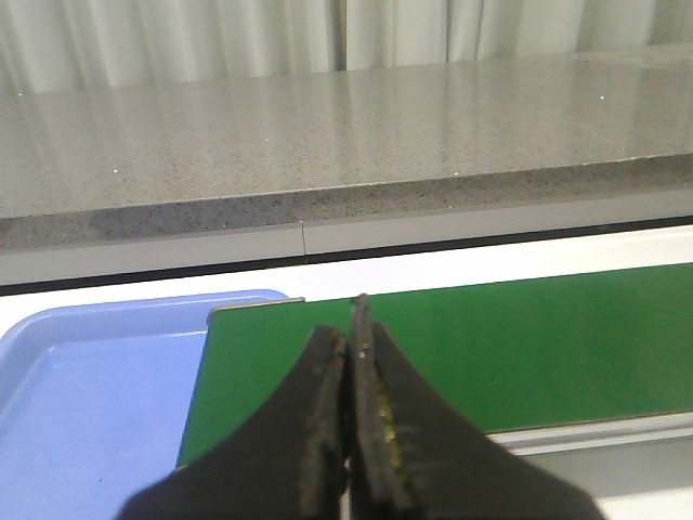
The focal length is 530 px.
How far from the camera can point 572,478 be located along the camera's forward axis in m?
0.36

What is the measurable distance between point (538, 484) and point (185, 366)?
17.59 inches

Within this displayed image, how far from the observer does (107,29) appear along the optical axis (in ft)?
3.43

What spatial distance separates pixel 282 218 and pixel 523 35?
0.82 meters

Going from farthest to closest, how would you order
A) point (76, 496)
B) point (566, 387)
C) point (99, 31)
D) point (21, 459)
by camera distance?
point (99, 31) > point (21, 459) > point (76, 496) > point (566, 387)

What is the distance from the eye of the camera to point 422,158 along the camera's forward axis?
64.1 centimetres

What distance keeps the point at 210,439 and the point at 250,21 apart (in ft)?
3.01

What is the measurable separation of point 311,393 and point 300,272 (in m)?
0.53

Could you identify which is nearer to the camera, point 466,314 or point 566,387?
point 566,387

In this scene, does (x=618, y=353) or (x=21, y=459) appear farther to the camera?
(x=21, y=459)

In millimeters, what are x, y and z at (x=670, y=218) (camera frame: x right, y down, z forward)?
(389, -21, 644)

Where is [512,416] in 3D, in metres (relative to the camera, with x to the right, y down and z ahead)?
(0.098, 0.107, 0.318)

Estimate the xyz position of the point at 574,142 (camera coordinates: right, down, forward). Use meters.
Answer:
(0.274, -0.113, 0.646)

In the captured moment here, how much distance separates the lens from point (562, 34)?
1.14 metres

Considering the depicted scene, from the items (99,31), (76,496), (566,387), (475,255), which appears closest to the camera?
(566,387)

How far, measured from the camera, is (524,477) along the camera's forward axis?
65 mm

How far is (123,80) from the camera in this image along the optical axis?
3.597 ft

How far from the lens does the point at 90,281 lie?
0.60 meters

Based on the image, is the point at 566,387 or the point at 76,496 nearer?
the point at 566,387

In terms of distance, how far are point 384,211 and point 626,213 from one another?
0.29 meters

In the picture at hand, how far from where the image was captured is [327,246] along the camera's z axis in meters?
0.62

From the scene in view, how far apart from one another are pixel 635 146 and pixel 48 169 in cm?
71.6

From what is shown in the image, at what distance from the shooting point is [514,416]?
0.32m
